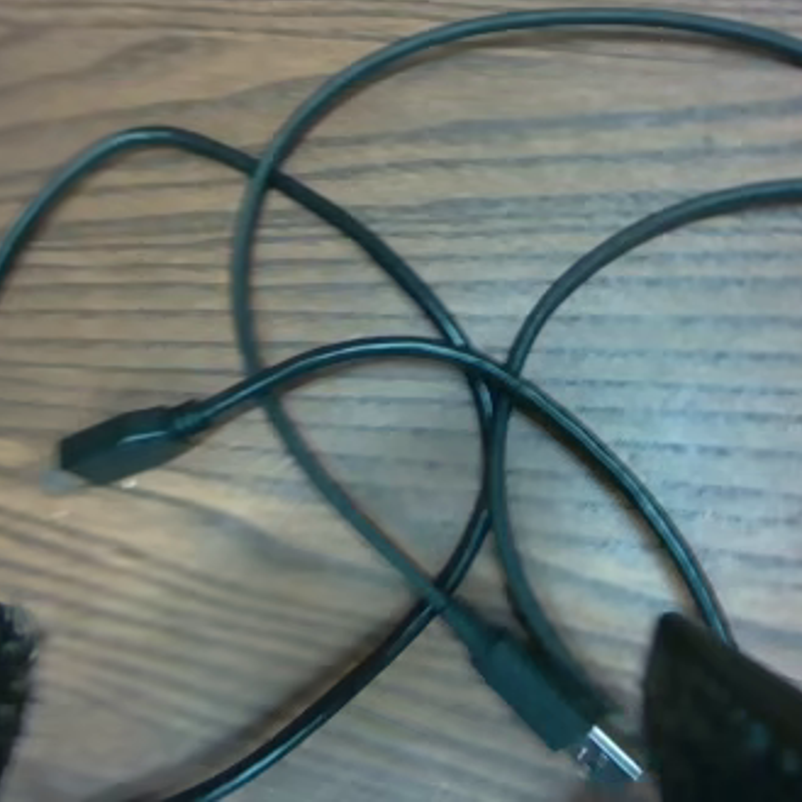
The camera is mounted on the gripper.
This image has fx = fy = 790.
<question>Give me the width of the small plug at (137, 440), please. (Unit: millimetres) Use a full sentence.</question>
<answer>The real width of the small plug at (137, 440) is roughly 15 mm.</answer>
<question>Looking at this photo, what's the depth of the small plug at (137, 440)? (Unit: millimetres) Use a full sentence.</question>
<answer>Relative to the camera, the small plug at (137, 440) sits at a depth of 188 mm.</answer>
